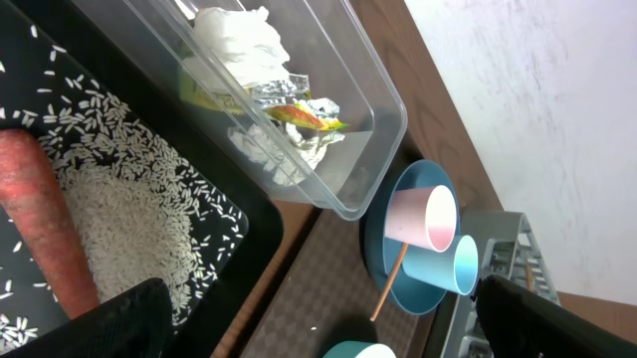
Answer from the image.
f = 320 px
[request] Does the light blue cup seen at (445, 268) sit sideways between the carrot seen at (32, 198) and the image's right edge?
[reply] yes
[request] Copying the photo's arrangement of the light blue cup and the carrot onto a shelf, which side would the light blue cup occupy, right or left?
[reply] right
